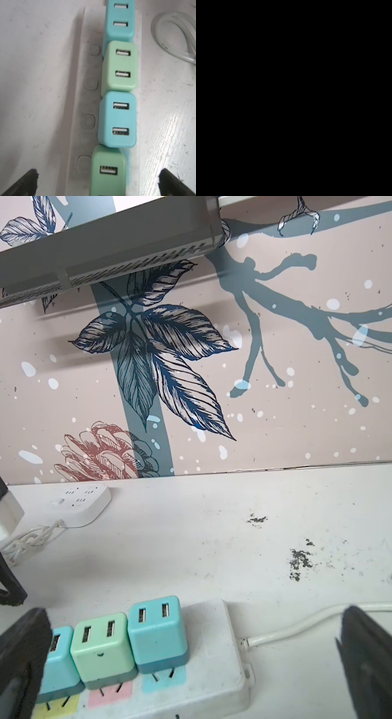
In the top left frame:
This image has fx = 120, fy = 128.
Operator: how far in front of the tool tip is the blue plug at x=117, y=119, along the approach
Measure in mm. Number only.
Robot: 15
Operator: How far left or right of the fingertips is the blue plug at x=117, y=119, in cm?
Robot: 1.6 right
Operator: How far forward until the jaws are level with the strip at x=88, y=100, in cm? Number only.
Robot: 6.5
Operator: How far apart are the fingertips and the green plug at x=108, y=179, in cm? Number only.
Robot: 1.3
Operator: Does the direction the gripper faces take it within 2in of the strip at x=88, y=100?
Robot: yes
